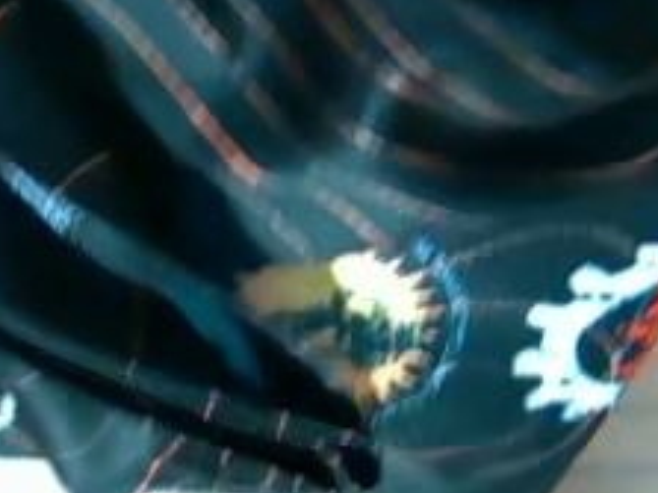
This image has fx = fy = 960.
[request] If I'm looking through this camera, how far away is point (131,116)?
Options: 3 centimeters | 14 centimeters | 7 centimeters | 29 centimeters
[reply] 14 centimeters
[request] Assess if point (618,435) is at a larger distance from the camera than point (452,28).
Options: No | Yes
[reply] Yes
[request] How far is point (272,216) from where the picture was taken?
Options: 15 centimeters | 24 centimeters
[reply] 15 centimeters
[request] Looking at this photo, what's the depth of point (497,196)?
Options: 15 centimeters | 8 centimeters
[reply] 15 centimeters
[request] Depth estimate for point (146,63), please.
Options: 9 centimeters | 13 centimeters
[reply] 13 centimeters
